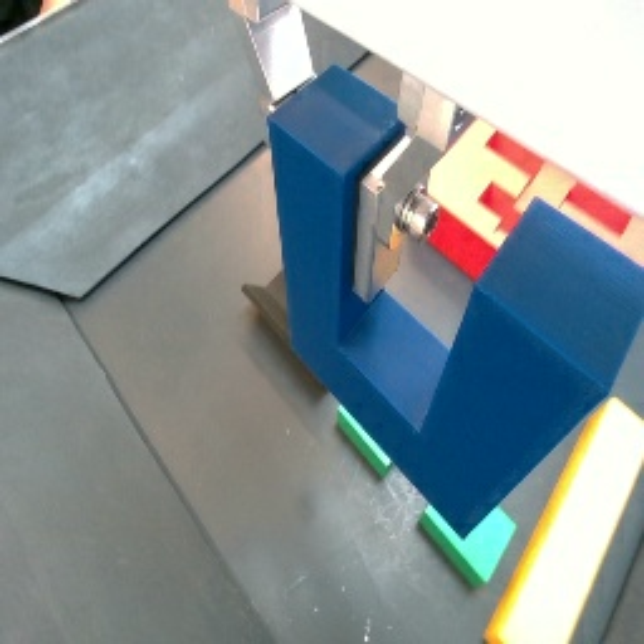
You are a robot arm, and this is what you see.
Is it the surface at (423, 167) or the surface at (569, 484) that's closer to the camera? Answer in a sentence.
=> Between the surface at (423, 167) and the surface at (569, 484), the one that comes first in depth is the surface at (423, 167).
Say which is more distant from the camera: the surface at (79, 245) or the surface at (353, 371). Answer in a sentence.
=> Between the surface at (79, 245) and the surface at (353, 371), the greater distance from the camera belongs to the surface at (79, 245).
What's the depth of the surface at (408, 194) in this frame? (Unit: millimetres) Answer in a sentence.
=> The camera sees the surface at (408, 194) at a depth of 110 mm.
